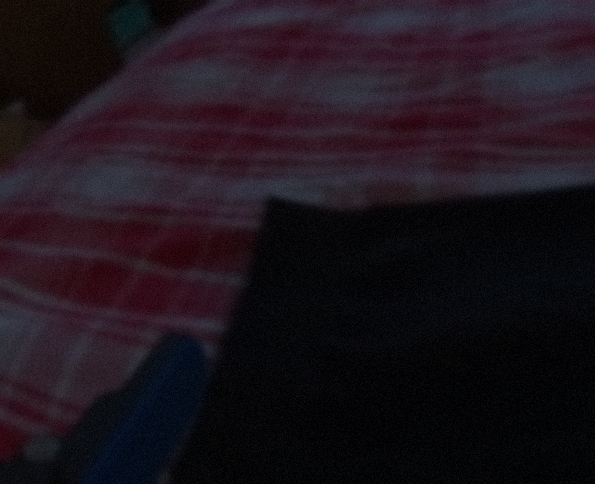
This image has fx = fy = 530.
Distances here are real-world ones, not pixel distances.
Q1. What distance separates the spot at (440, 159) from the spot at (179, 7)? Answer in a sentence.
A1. The straight-line distance between the spot at (440, 159) and the spot at (179, 7) is 226.6 cm.

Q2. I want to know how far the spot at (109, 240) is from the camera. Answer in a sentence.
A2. Along the camera's viewing axis, the spot at (109, 240) is 32.4 cm out.

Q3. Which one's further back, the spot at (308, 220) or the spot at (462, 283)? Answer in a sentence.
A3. When the spot at (308, 220) and the spot at (462, 283) are compared by camera distance, the farther is the spot at (308, 220).

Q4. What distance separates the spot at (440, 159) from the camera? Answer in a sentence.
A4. From where the picture was taken, the spot at (440, 159) is about 31.6 cm away.

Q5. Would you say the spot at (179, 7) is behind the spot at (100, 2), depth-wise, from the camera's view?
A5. yes

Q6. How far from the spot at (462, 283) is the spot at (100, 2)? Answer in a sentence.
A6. In the real scene, the spot at (100, 2) and the spot at (462, 283) are separated by 195.8 cm, point to point.

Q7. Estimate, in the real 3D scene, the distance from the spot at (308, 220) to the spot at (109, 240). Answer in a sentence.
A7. A string stretched from the spot at (308, 220) to the spot at (109, 240) would measure 13.3 cm.

